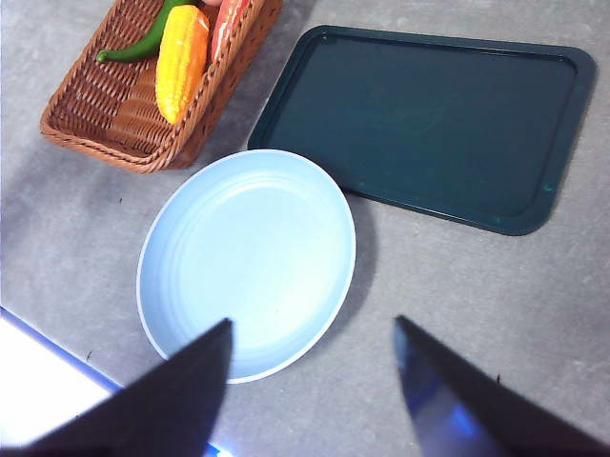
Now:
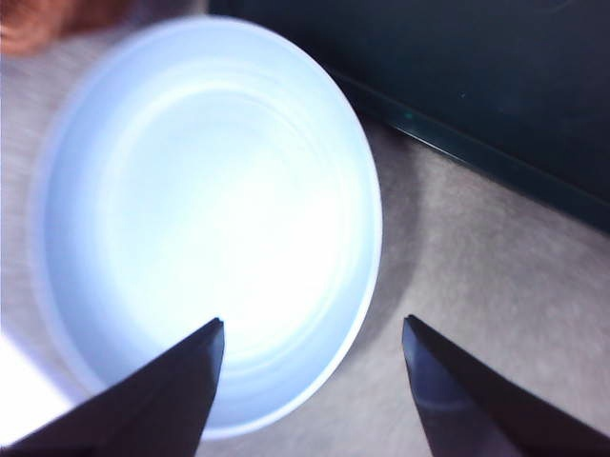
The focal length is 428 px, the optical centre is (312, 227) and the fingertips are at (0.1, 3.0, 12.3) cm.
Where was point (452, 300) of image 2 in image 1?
[399, 274]
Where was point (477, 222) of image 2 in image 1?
[406, 231]
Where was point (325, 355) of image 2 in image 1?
[322, 322]
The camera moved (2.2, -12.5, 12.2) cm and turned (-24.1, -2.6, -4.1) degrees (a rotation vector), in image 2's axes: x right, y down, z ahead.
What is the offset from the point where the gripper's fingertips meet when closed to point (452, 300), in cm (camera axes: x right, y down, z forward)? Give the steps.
Same point in image 1: (399, 274)
Lens distortion: small
Corrected for the turn = (399, 274) rotated by (24.1, 2.6, 4.1) degrees = (427, 96)
Parallax in y = 96 − 300 = -204 px
Pixels from centre = 96 − 227 = -131 px
Depth = (focal length × move down − pixels from centre × move ahead) ÷ parallax = (428 × (-12.5) − (-131) × 12.2) ÷ (-204) = (-5350 − (-1598.2)) ÷ (-204) = -3751.8 ÷ (-204) = 18.4 cm
Right of the camera = (x − centre x) × depth ÷ focal length = (452 − 312) × 18.4 ÷ 428 = 6.0 cm
Down from the camera = (y − centre y) × depth ÷ focal length = (300 − 227) × 18.4 ÷ 428 = 3.1 cm
Offset = (right, down, depth) − fingertips = (6.0, 3.1, 18.4) − (0.1, 3.0, 12.3) = (5.9, 0.1, 6.1) cm
Between the fingers? no
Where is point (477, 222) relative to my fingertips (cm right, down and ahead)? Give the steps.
Same point in image 1: (406, 231)
Lens distortion: small
Corrected for the turn = (406, 231) rotated by (24.1, 2.6, 4.1) degrees = (442, 48)
Parallax in y = 48 − 222 = -174 px
Pixels from centre = 48 − 227 = -179 px
Depth = (focal length × move down − pixels from centre × move ahead) ÷ parallax = (428 × (-12.5) − (-179) × 12.2) ÷ (-174) = (-5350 − (-2183.8)) ÷ (-174) = -3166.2 ÷ (-174) = 18.2 cm
Right of the camera = (x − centre x) × depth ÷ focal length = (477 − 312) × 18.2 ÷ 428 = 7.0 cm
Down from the camera = (y − centre y) × depth ÷ focal length = (222 − 227) × 18.2 ÷ 428 = -0.2 cm
Offset = (right, down, depth) − fingertips = (7.0, -0.2, 18.2) − (0.1, 3.0, 12.3) = (6.9, -3.2, 5.9) cm
Between the fingers? no
